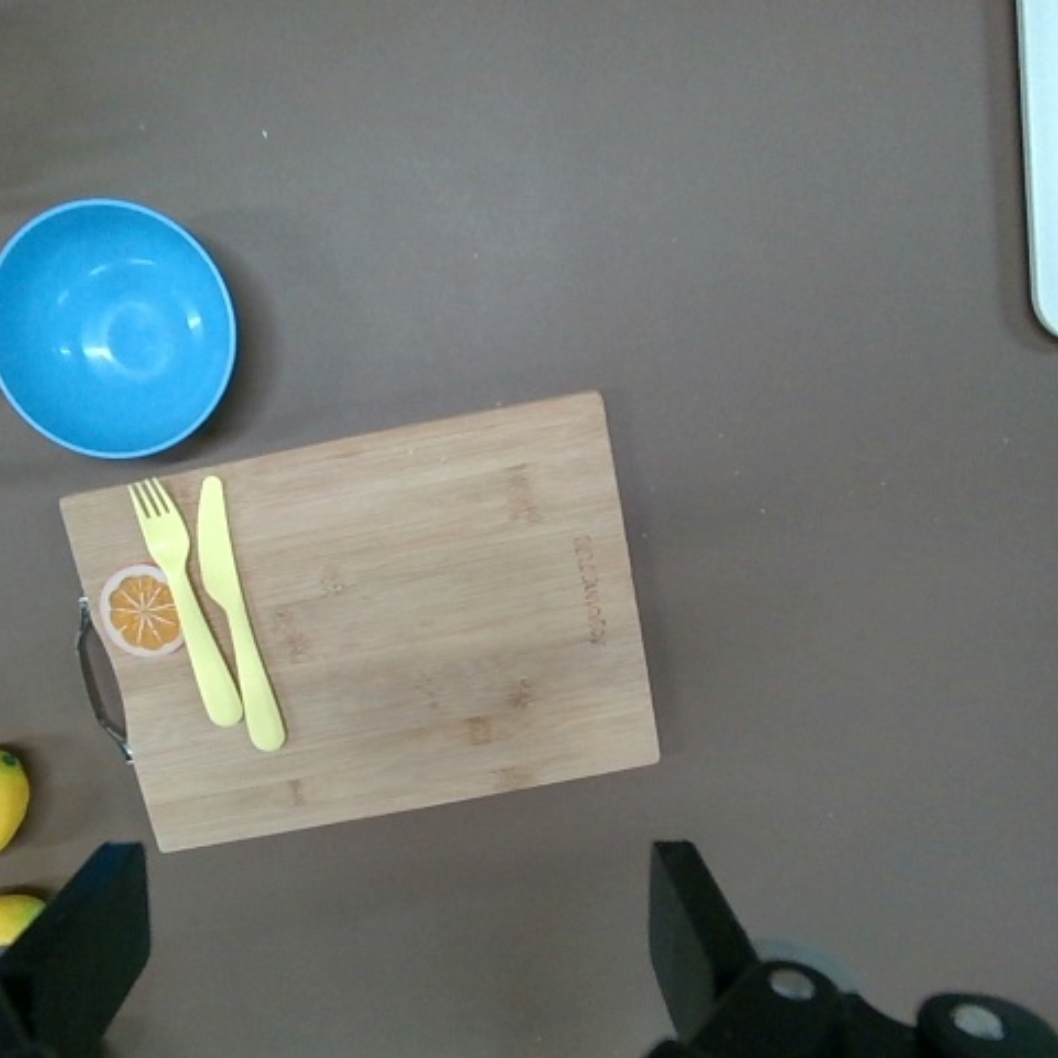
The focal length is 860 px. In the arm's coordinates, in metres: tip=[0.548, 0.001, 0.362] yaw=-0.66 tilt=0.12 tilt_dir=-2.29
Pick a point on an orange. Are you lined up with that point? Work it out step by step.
Orange: at (135, 600)
Where the gripper would land: (441, 518)
Offset right in the picture ≈ -0.186 m
Offset up in the picture ≈ -0.046 m
Picture right, in the arm's axes = (cos(yaw), sin(yaw)) = (cos(-0.66), sin(-0.66)) = (0.790, -0.613)
Picture up, in the arm's axes = (-sin(yaw), cos(yaw)) = (0.613, 0.790)
Move = offset right * picture right + offset up * picture up = -0.186 * (0.790, -0.613) + (-0.046) * (0.613, 0.790) = (-0.175, 0.078) m
Target = tip + move = (0.548, 0.001) + (-0.175, 0.078) = (0.373, 0.079) m
Distance to move = sqrt((-0.175)^2 + 0.078^2) = 0.192 m
Lined up (within 0.02 m)? 0.192 >= 0.02, so no
